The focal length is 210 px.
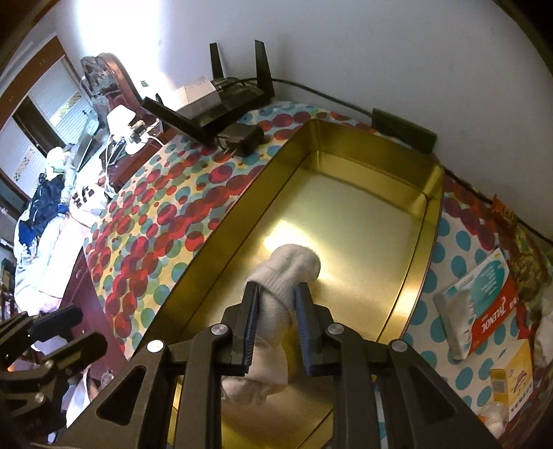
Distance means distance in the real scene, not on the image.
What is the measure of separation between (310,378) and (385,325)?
73 mm

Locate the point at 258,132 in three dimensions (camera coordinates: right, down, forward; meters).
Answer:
(-0.024, -0.132, 0.254)

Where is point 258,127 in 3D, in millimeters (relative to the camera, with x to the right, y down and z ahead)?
(-24, -139, 252)

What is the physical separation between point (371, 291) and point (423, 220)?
0.092 m

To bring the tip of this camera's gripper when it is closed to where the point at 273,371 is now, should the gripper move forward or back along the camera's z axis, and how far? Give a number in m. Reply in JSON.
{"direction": "back", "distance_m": 0.019}

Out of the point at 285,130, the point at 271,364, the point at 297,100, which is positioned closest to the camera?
the point at 271,364

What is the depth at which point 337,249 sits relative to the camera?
0.182 m

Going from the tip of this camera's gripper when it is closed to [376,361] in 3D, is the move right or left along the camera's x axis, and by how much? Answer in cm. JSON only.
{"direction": "right", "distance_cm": 3.7}

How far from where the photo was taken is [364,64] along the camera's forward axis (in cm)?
18.6

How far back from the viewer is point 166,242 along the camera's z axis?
8.89 inches

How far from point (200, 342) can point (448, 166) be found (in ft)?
1.062

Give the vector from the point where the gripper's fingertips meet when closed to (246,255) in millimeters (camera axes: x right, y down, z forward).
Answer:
(-29, -17, 67)

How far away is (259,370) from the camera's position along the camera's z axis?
108mm

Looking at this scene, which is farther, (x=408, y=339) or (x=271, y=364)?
(x=408, y=339)

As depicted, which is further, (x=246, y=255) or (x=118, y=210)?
(x=118, y=210)

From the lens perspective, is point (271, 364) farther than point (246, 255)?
No

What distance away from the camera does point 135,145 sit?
69.2 cm

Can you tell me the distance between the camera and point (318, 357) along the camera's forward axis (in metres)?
0.068

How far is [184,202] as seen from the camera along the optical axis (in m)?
0.246

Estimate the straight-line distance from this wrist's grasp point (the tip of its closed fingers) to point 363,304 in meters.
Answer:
0.077

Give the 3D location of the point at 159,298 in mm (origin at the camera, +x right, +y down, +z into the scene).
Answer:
(-125, 69, 197)

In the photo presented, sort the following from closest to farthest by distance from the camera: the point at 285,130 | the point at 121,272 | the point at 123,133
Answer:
the point at 121,272 < the point at 285,130 < the point at 123,133

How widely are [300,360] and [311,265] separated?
0.082 meters

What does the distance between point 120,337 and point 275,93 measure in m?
0.436

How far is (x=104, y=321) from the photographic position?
194 millimetres

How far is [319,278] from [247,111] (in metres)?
0.275

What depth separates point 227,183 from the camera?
0.810ft
